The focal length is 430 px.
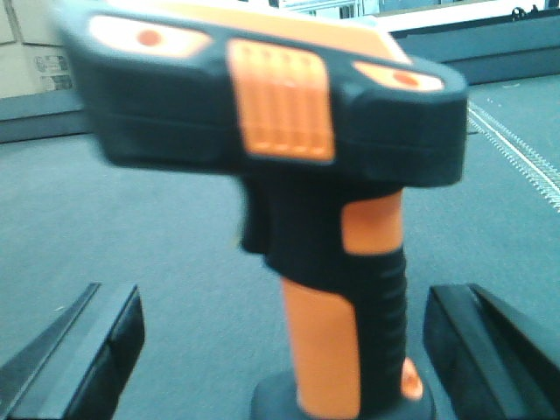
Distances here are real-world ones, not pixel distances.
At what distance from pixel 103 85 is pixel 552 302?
0.859 ft

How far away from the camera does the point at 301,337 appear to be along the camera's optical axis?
0.513ft

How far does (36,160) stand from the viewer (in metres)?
0.66

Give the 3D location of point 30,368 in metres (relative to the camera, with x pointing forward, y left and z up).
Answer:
(0.082, 0.046, -0.032)

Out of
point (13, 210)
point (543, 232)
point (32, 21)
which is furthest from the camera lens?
point (32, 21)

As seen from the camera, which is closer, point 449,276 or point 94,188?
point 449,276

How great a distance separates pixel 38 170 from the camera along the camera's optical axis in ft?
2.03

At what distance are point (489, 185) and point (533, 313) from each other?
16.2 centimetres

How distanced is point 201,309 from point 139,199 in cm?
21.7

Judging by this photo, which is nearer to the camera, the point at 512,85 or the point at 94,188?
the point at 94,188

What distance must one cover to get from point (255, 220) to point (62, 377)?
0.228 feet

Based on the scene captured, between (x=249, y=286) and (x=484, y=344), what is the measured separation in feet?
0.72

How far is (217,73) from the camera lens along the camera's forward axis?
9.3 cm

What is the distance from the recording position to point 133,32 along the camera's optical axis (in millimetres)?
95

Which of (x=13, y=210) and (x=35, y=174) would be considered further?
(x=35, y=174)

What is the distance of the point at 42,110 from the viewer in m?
0.76

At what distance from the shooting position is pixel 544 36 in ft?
2.09

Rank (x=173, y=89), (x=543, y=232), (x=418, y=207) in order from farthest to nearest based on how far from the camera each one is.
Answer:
(x=418, y=207)
(x=543, y=232)
(x=173, y=89)

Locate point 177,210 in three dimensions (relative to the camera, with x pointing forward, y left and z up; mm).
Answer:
(427, 100, -12)

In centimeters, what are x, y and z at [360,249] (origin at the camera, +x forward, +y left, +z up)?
(13.4, -2.5, -1.6)

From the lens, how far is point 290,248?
136 millimetres

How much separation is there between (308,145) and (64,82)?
919mm

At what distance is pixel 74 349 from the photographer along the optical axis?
89 millimetres
